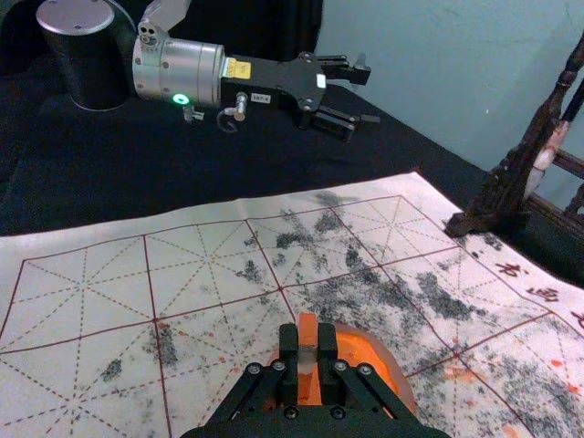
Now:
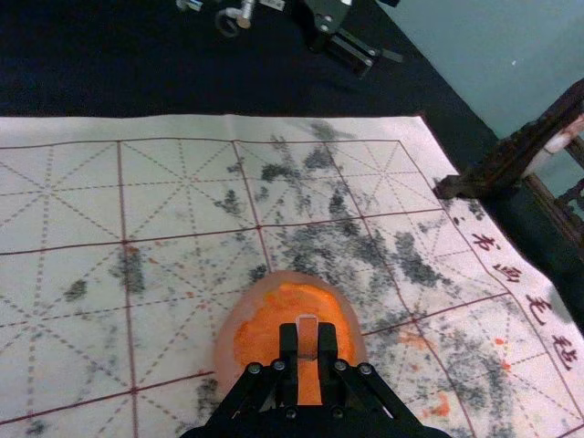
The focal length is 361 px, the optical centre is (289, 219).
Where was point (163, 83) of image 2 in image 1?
[179, 184]
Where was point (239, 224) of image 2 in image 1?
[262, 288]
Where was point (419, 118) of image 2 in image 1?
[414, 173]
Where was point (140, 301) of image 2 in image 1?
[174, 372]
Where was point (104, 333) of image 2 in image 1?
[141, 408]
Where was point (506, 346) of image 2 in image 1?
[566, 367]
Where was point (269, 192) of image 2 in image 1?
[286, 257]
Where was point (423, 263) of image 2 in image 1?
[452, 298]
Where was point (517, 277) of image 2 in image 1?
[555, 297]
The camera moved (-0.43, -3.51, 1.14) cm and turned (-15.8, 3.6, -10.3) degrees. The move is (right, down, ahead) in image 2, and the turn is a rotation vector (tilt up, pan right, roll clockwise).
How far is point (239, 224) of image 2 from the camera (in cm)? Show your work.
In image 1: (262, 288)
Lens distortion: small
Corrected for the turn = (262, 288) rotated by (15.8, -3.6, 10.3) degrees = (237, 180)
Shift in y = 180 − 224 = -44 px
Pixels from centre = 180 − 219 = -39 px
Depth = (focal length × move down − pixels from centre × move ahead) / shift = (361 × (-3.51) − (-39) × 1.14) / (-44) = (-1267.11 − (-44.46)) / (-44) = -1222.65 / (-44) = 27.8 cm
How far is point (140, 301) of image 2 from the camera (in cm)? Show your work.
In image 1: (174, 372)
Lens distortion: small
Corrected for the turn = (174, 372) rotated by (15.8, -3.6, 10.3) degrees = (141, 244)
Shift in y = 244 − 301 = -57 px
Pixels from centre = 244 − 219 = 25 px
Depth = (focal length × move down − pixels from centre × move ahead) / shift = (361 × (-3.51) − 25 × 1.14) / (-57) = (-1267.11 − 28.5) / (-57) = -1295.61 / (-57) = 22.7 cm
